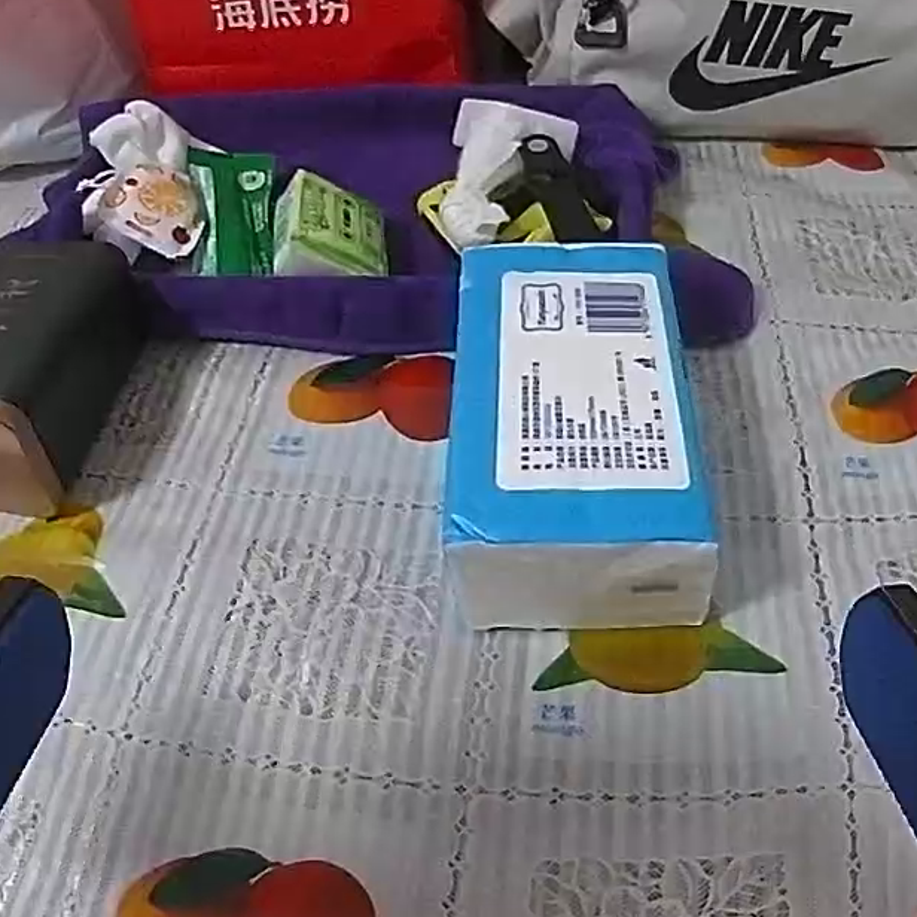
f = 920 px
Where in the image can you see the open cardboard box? I don't see the open cardboard box anywhere in the frame.
Find a fruit-print tablecloth and give the pixel. 410,803
Find the purple cloth tray and give the pixel. 350,307
